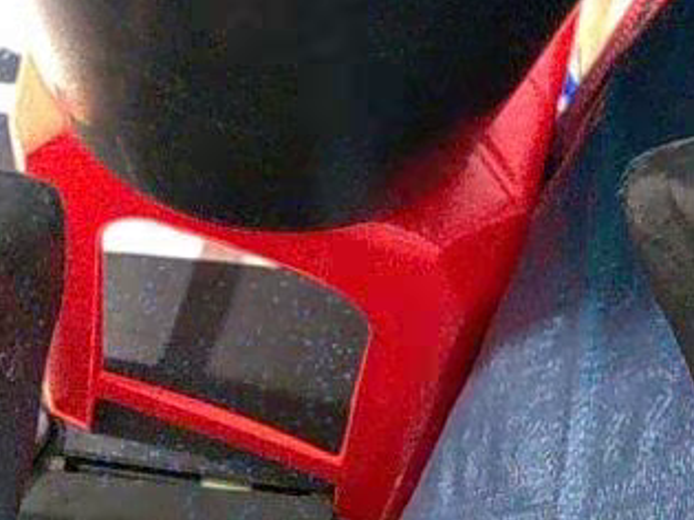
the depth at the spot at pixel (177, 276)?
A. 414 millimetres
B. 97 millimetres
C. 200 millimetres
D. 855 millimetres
D. 855 millimetres
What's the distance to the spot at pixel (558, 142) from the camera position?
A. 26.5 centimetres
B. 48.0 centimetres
B. 48.0 centimetres
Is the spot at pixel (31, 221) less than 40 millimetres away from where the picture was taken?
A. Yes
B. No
B. No
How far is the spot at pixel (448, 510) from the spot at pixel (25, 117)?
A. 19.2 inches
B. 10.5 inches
B. 10.5 inches
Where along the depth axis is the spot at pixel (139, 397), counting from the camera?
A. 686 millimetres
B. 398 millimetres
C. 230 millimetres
A. 686 millimetres
